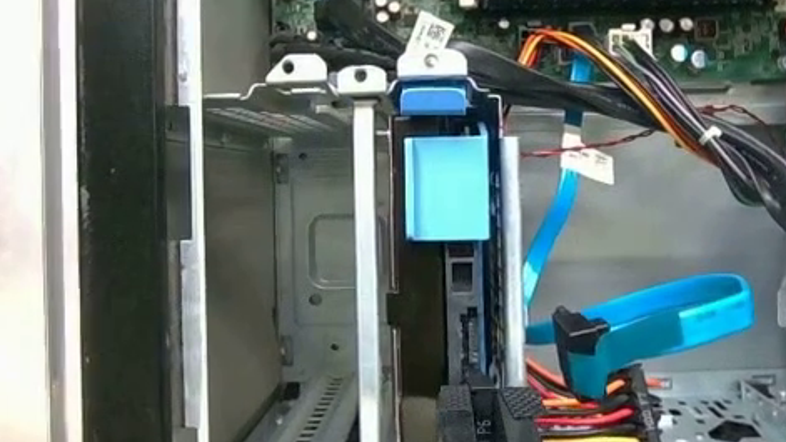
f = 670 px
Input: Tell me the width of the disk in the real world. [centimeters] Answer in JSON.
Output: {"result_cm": 2.1}
